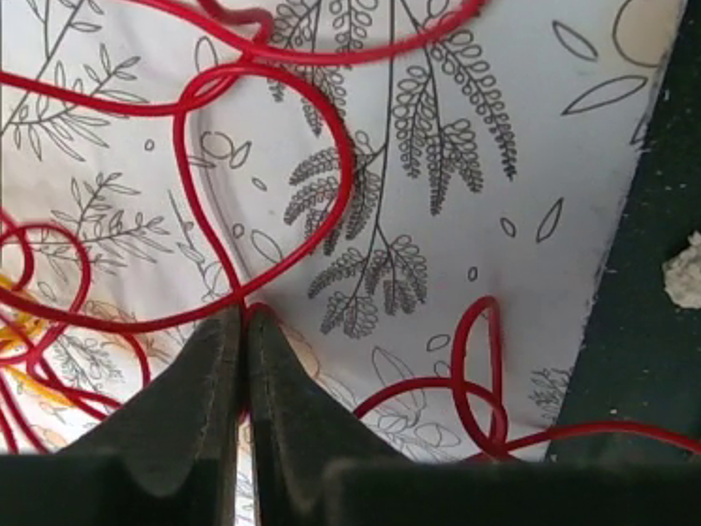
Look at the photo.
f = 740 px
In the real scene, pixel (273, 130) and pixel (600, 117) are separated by 5 centimetres, point to point.
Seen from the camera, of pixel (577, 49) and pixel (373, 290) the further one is pixel (373, 290).
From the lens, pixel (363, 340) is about 15 centimetres away.
